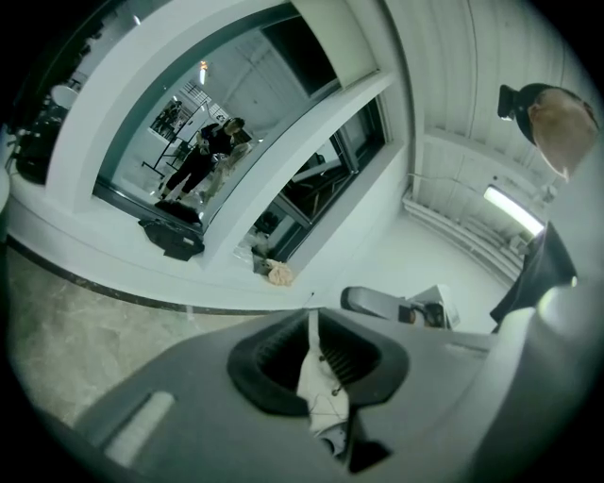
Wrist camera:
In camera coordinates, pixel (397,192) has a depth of 1.86 m.
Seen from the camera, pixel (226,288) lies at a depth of 0.86 m.
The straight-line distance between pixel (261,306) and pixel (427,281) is 2.45 m.
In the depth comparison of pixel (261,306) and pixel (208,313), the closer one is pixel (208,313).
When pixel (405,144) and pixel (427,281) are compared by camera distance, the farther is pixel (427,281).
